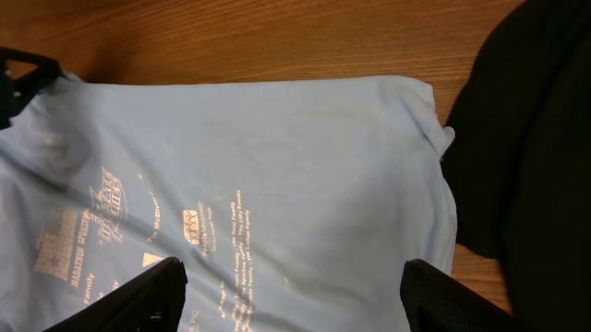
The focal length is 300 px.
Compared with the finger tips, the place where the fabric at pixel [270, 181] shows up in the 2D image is higher.
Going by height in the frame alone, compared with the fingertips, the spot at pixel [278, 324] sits lower.
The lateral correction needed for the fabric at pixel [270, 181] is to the left.
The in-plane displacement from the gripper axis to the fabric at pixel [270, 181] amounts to 1 in left and 4 in down.
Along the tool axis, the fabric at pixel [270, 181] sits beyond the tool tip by 10 in.
